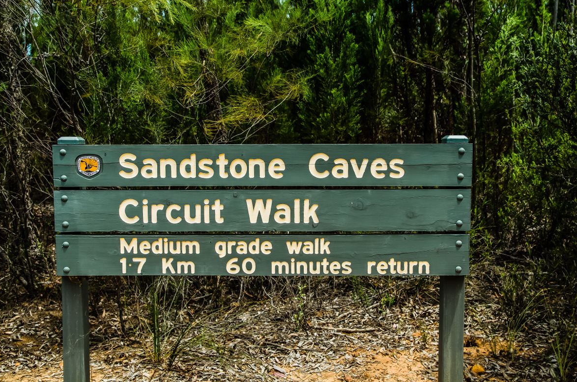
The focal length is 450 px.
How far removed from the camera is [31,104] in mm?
5701

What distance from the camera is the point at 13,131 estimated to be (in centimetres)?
450

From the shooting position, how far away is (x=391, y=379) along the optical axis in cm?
344

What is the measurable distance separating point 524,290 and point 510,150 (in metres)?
1.91

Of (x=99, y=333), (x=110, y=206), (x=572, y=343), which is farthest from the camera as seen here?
(x=99, y=333)

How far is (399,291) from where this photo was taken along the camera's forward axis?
15.1ft

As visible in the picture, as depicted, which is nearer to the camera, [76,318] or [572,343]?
[76,318]

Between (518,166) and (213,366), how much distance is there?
10.9ft

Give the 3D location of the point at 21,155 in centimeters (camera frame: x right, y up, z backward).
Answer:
(-289, 38, -488)

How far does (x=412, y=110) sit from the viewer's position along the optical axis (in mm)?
5397

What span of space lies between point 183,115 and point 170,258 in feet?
7.59

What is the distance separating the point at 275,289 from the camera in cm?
483

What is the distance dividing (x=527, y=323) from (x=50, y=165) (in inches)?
208

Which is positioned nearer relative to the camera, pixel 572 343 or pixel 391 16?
pixel 572 343

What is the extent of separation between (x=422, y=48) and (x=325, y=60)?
120 centimetres

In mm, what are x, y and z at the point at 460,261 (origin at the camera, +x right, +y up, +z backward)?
(881, -362, -2316)

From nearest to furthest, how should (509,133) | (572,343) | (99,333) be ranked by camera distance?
(572,343)
(99,333)
(509,133)

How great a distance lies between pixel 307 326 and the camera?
428cm

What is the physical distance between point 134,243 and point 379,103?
135 inches

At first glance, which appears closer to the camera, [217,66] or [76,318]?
[76,318]

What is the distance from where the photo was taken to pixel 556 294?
4.16 metres

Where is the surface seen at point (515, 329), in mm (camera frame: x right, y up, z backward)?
(1844, -1126, -3687)

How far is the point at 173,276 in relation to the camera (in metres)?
4.50
